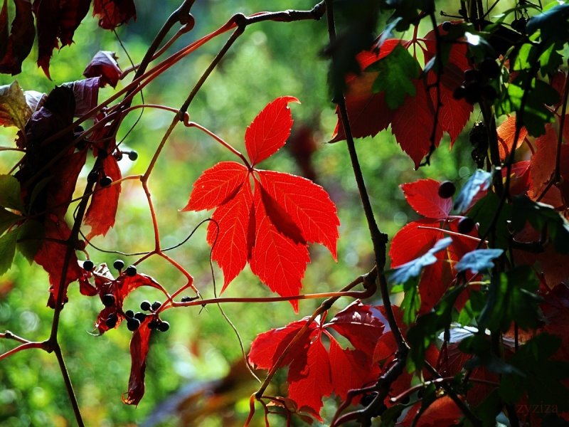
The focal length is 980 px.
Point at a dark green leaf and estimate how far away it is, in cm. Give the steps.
Pixel: (396, 76)
Edge pixels: (390, 108), (402, 45)
Span in pixels = sqrt((402 - 390)^2 + (108 - 45)^2) = 64 px
Physical span: about 4.5 cm
Depth = focal length * physical span / span in pixels = 980 * 4.5 / 64 = 68.9 cm
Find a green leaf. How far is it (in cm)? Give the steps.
Pixel: (512, 301)
Edge pixels: (491, 329), (533, 271)
Span in pixels = sqrt((533 - 491)^2 + (329 - 271)^2) = 72 px
Physical span: about 4.4 cm
Depth = focal length * physical span / span in pixels = 980 * 4.4 / 72 = 59.9 cm
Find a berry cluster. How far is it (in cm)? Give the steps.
Pixel: (479, 82)
Edge pixels: (464, 99), (497, 62)
Span in pixels = sqrt((497 - 464)^2 + (99 - 62)^2) = 50 px
Physical span: about 3.2 cm
Depth = focal length * physical span / span in pixels = 980 * 3.2 / 50 = 62.7 cm
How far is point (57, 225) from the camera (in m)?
0.843
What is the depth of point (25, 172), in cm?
84.0
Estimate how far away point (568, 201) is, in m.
0.797
